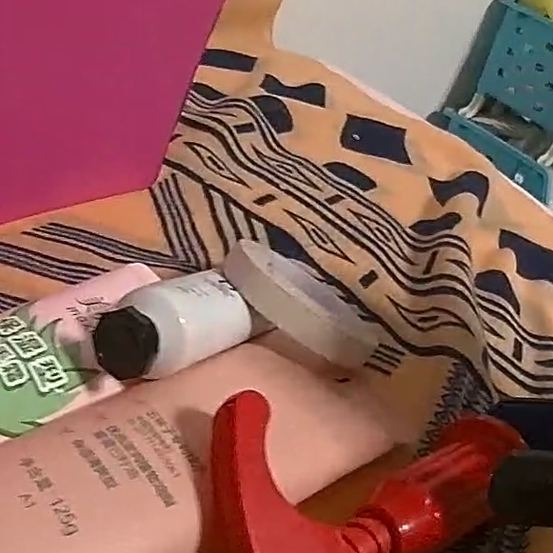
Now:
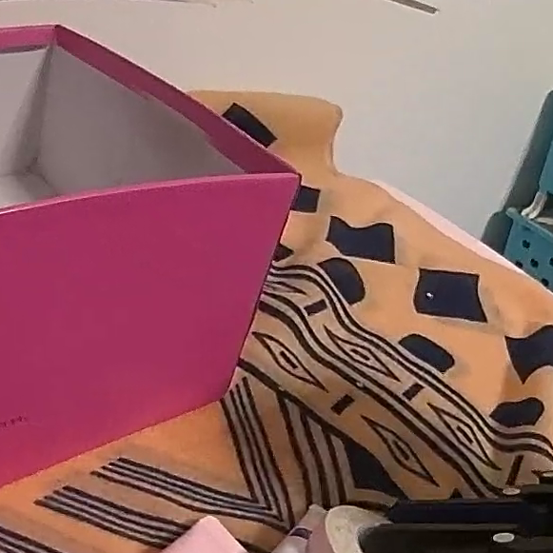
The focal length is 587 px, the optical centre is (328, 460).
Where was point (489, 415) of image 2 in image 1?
[408, 226]
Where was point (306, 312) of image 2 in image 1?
[234, 130]
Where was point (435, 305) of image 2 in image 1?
[361, 145]
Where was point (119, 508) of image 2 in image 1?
[46, 257]
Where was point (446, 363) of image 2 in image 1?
[369, 185]
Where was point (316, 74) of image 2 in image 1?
out of view
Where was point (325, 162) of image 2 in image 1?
[264, 37]
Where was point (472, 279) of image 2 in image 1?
[399, 131]
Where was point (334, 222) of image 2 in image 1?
[268, 78]
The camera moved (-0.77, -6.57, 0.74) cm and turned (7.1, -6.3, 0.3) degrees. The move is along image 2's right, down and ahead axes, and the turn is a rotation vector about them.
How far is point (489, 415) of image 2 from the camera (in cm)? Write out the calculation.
Match in image 1: (408, 226)
Lens distortion: too large to triangulate
Depth by eye ~ 29.8 cm
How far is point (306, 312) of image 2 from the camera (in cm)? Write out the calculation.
Match in image 1: (234, 130)
Lens distortion: too large to triangulate
Depth by eye ~ 29.3 cm
